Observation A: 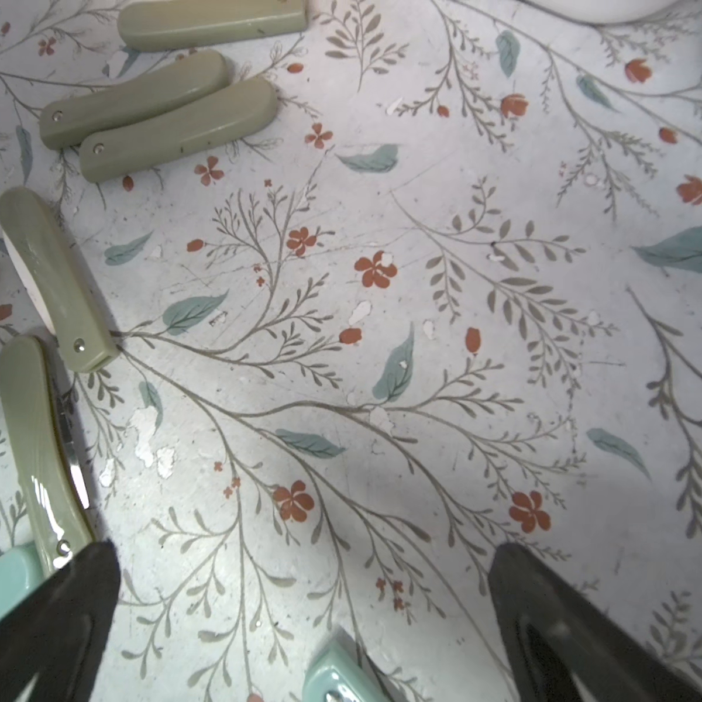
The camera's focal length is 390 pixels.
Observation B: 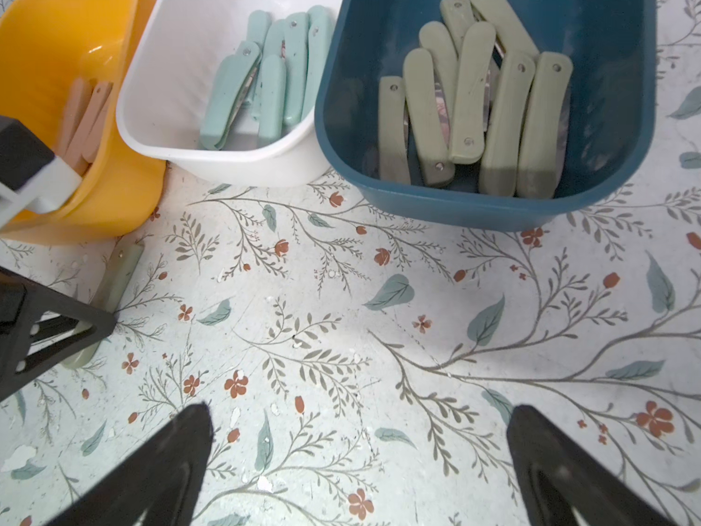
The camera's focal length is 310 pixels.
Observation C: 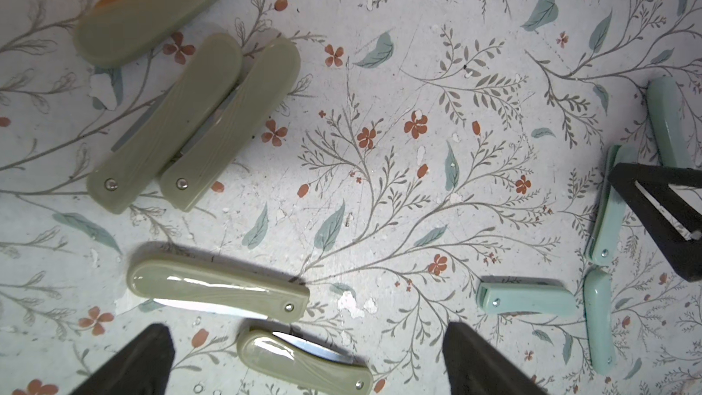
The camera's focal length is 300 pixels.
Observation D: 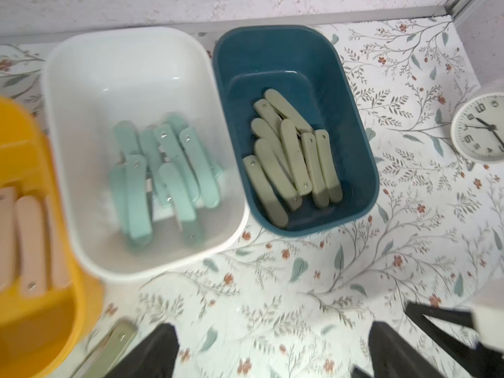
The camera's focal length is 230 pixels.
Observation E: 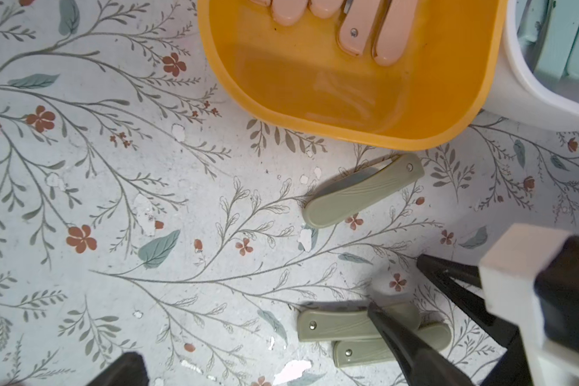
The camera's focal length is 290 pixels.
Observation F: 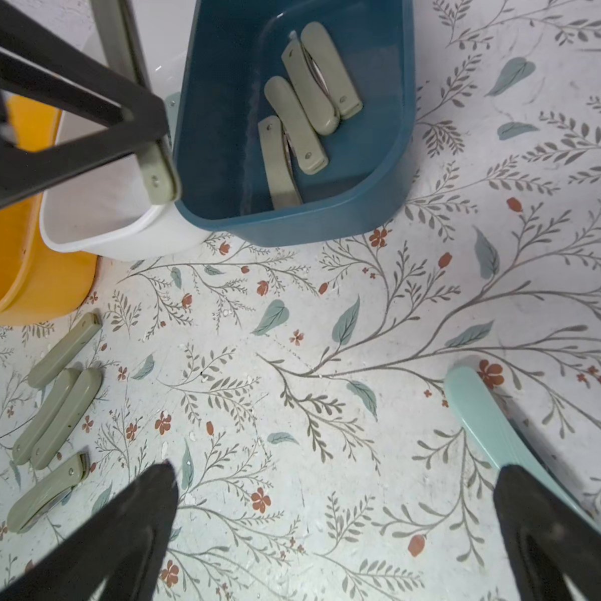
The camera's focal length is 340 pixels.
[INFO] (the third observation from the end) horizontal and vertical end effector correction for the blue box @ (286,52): Right: 10 millimeters / up: 117 millimeters.
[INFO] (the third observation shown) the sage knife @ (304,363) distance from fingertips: 109 millimeters.
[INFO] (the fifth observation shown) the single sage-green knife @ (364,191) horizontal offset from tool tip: Right: 58 millimeters.
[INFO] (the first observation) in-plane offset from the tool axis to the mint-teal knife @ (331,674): Right: 9 millimeters / down: 79 millimeters.
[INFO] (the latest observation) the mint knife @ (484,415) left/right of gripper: Right.
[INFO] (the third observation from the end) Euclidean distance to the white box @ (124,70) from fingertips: 318 millimeters.
